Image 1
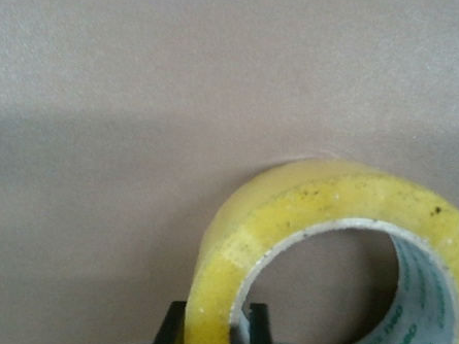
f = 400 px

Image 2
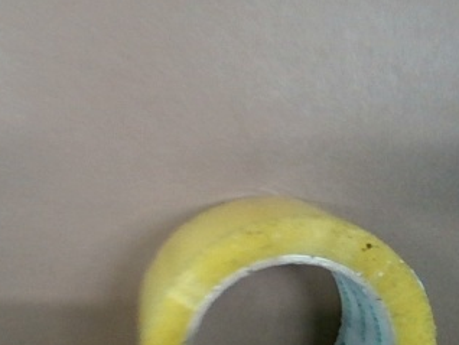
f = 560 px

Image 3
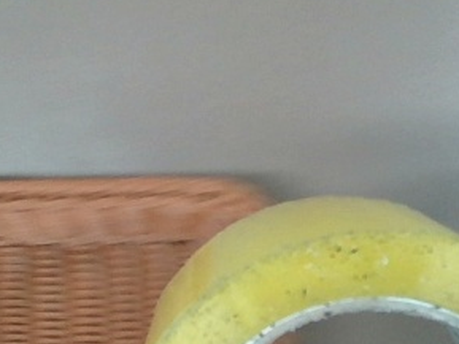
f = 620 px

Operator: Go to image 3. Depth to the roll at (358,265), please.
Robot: Maybe 12.2 cm.
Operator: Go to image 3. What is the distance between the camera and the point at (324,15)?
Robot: 36.1 cm or so.
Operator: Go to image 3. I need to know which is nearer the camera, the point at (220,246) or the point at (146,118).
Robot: The point at (220,246) is nearer.
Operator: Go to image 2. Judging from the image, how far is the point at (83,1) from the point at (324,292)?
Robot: About 16.2 cm apart.
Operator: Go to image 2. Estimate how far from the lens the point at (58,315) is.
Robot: The depth is 23.6 cm.
